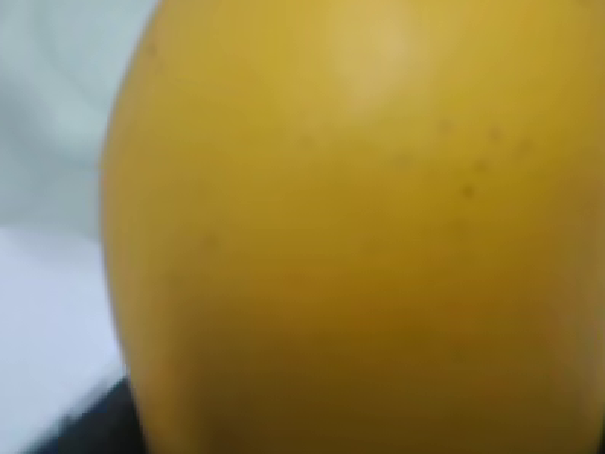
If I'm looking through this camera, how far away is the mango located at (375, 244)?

The camera is 6.7 cm from the mango located at (375, 244).

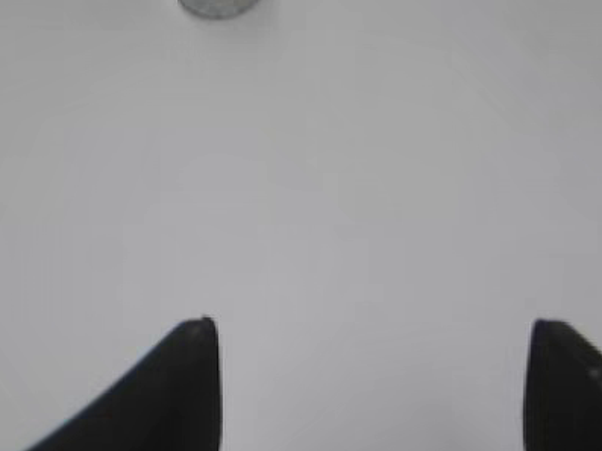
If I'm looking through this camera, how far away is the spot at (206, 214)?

The camera is 42.4 cm from the spot at (206, 214).

